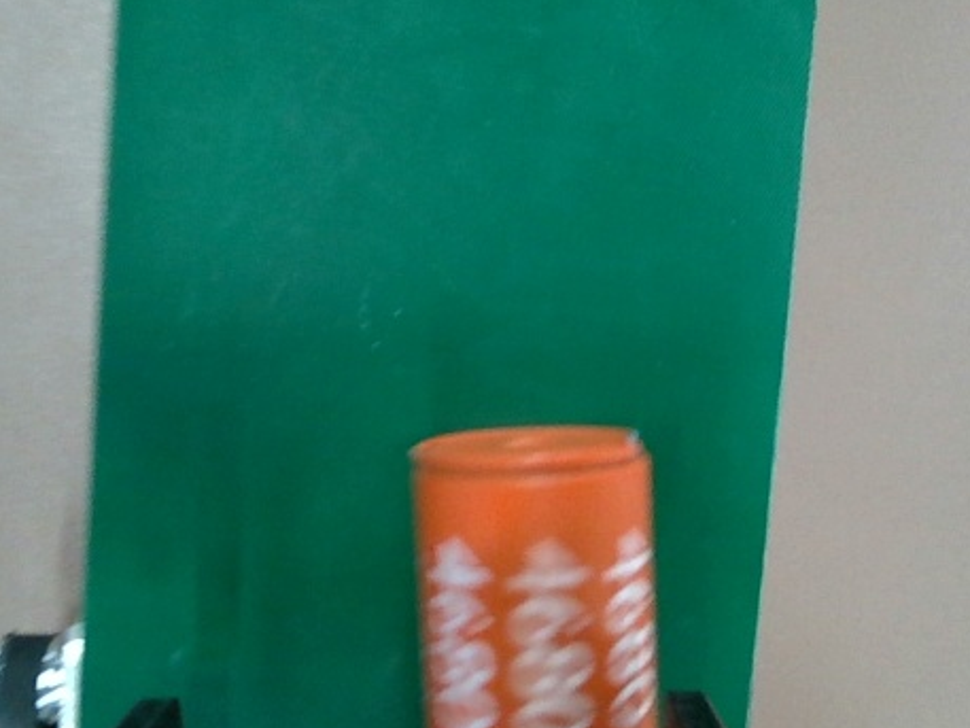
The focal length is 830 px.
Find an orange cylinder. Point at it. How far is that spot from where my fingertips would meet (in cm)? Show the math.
Where the fingertips would meet: pixel (428, 715), depth ≈ 16.4 cm
Orange cylinder: pixel (531, 512), depth ≈ 14.1 cm
Forward = object depth - fingertip depth = 14.1 - 16.4 = -2.3 cm
Right of the fingertips ≈ 1.9 cm
Down from the fingertips ≈ -4.4 cm
Straight-line distance = √(forward² + right² + down²) = √((-2.3)² + 1.9² + (-4.4)²) = 5.3 cm
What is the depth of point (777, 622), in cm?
27.7
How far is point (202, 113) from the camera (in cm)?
16.3
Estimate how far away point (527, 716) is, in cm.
14.4
